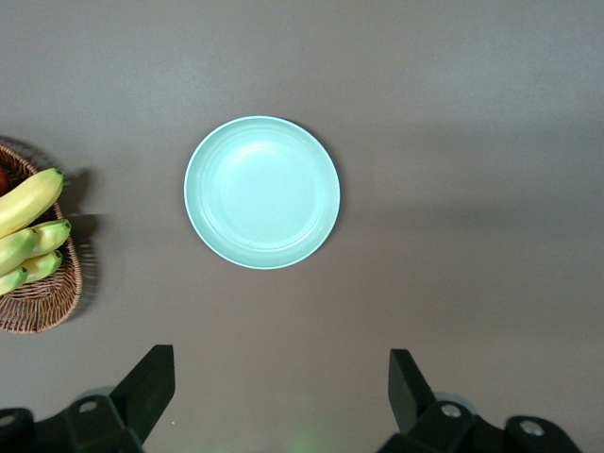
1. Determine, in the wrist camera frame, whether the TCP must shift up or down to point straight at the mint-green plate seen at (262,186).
Up
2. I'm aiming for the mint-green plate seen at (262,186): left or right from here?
Left
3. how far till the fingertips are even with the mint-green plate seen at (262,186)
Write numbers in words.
Thirty-three centimetres
